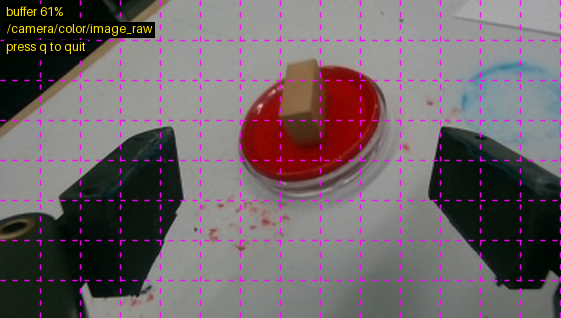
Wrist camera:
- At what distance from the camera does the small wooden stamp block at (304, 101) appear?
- 5.7 inches
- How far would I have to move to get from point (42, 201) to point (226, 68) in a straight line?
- 6.9 inches
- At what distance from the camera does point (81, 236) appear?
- 2.7 inches
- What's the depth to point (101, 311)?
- 6.7 inches
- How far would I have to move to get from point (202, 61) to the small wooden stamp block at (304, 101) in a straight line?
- 6.6 inches
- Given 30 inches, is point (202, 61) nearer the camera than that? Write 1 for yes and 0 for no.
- 1
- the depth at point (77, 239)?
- 2.6 inches
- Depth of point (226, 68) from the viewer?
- 10.4 inches
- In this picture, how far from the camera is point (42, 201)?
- 10.0 inches
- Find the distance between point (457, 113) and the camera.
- 6.2 inches
